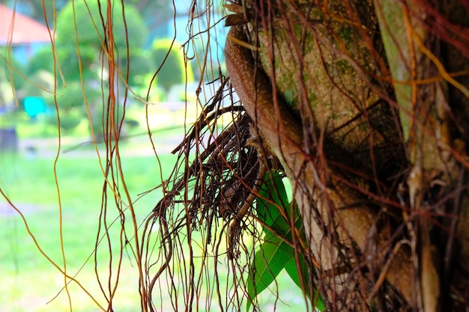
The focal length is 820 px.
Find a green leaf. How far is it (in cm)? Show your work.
Pixel: (270, 208)
Endpoints: (269, 173), (276, 231)
Size in the image = √((276 − 269)² + (231 − 173)²) = 58 px
Actual size ≈ 11.0 cm
Depth = focal length × actual size / size in the image = 820 × 11.0 / 58 = 155.5 cm
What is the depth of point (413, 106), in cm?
108.7
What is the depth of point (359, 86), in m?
1.19
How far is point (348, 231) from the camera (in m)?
1.17
